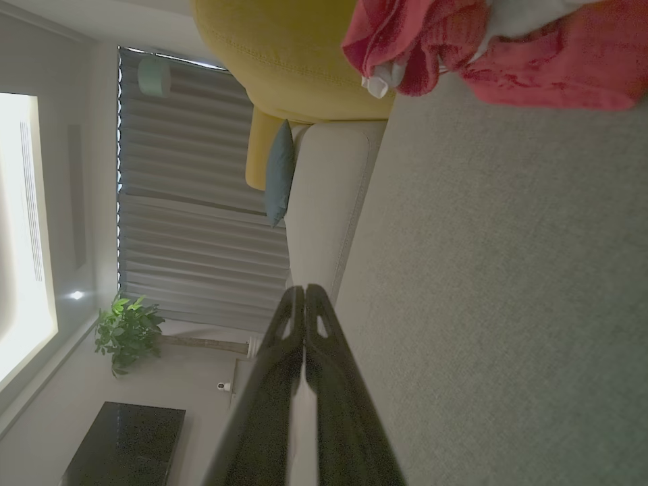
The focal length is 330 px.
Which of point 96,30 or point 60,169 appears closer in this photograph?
point 96,30

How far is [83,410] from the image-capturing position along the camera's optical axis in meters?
2.639

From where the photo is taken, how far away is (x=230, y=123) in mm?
3609

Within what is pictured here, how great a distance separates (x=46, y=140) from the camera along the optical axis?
2745 mm

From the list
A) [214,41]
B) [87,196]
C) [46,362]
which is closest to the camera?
[214,41]

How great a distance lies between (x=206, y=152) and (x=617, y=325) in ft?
12.937

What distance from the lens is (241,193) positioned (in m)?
3.850

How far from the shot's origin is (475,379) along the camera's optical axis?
0.182 m

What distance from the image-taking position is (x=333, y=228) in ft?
2.300

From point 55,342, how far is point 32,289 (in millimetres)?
824

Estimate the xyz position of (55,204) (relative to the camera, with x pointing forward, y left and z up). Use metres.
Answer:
(2.951, 2.528, 0.374)

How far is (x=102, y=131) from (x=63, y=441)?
2.962 m

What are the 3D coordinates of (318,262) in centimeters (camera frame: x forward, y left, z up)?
(75.1, 1.2, -4.4)

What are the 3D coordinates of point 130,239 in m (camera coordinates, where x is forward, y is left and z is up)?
(3.788, 2.289, 0.041)

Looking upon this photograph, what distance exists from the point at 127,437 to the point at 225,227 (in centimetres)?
233.8

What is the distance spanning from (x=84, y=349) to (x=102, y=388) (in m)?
0.667

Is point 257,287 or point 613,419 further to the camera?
point 257,287

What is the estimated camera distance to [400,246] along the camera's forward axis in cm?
29.1

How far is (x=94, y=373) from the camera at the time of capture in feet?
9.986

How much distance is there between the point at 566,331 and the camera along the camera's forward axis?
0.142 meters

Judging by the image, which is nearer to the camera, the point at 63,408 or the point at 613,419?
the point at 613,419

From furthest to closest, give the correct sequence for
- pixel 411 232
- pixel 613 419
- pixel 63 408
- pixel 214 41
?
pixel 63 408 → pixel 214 41 → pixel 411 232 → pixel 613 419

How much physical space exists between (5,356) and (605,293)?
3.679 metres
